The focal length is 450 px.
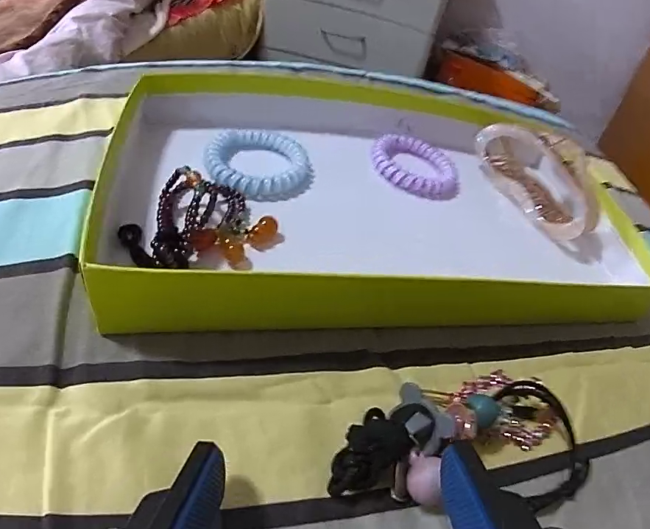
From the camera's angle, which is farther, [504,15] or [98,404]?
[504,15]

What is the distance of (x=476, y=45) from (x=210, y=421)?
133.7 centimetres

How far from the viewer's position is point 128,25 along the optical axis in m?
0.618

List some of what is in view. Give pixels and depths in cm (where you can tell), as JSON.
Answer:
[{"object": "purple coil tie", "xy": [414, 166]}, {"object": "blue coil hair tie", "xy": [257, 164]}, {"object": "lime-green tray", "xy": [358, 306], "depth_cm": 15.6}]

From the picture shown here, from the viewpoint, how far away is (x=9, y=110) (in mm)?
240

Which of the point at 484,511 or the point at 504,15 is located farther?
the point at 504,15

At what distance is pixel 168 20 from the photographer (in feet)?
2.360

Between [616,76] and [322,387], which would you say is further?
[616,76]

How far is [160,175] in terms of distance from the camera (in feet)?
0.682

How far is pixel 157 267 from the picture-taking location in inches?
6.30

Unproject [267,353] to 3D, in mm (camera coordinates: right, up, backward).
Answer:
(-20, -31, -154)

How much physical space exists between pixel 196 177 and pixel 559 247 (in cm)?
20.2

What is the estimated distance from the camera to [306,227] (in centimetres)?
20.0

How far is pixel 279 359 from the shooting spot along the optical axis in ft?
0.504

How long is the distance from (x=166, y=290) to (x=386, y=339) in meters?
0.083

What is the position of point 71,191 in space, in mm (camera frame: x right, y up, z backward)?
(-121, 39, -192)

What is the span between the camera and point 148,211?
0.620 ft
